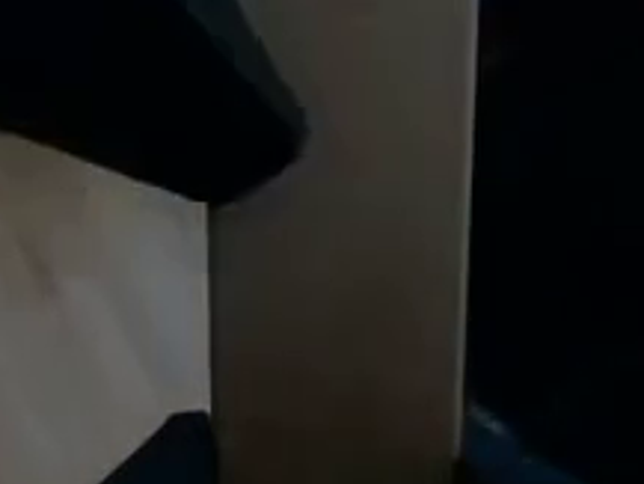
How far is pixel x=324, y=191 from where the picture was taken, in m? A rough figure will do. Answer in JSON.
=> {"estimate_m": 0.09}
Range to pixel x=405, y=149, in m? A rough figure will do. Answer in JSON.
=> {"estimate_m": 0.09}
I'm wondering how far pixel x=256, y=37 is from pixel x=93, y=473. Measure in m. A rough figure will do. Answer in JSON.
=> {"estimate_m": 0.30}
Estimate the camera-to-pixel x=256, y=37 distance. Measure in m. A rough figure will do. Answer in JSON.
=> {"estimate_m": 0.09}
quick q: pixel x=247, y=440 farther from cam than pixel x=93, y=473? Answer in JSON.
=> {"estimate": false}
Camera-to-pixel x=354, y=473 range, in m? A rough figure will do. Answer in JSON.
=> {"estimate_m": 0.09}
